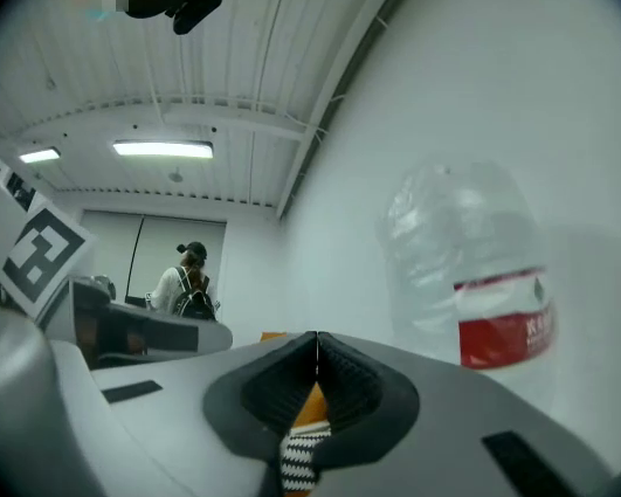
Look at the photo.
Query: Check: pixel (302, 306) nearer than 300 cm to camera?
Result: Yes
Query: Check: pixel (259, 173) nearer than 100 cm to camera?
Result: No
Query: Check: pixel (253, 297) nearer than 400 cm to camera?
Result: Yes
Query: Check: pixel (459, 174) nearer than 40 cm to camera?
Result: Yes
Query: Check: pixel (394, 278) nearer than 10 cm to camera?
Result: No
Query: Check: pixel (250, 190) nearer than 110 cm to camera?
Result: No
